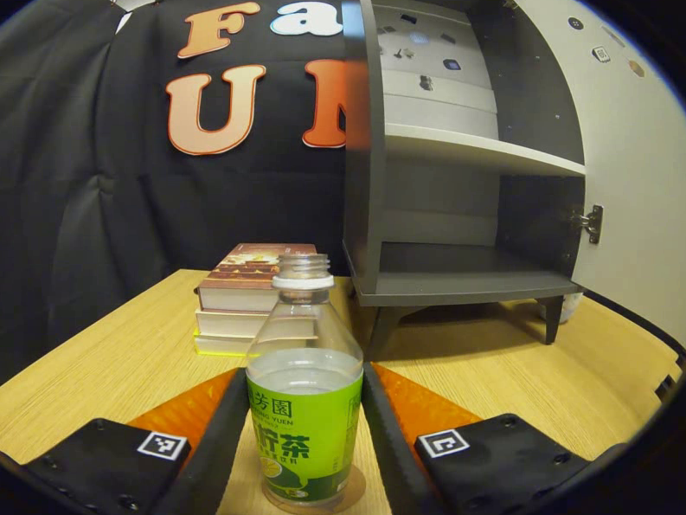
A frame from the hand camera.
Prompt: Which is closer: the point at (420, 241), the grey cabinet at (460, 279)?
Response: the grey cabinet at (460, 279)

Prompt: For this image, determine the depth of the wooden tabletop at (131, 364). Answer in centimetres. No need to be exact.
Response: The depth is 28 centimetres.

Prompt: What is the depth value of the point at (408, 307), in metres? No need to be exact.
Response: I'd estimate 0.33 metres.

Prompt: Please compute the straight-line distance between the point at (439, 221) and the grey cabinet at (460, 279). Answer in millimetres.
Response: Around 229 millimetres.

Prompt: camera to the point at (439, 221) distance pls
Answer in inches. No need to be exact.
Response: Approximately 21 inches.

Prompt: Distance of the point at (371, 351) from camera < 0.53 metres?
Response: Yep.

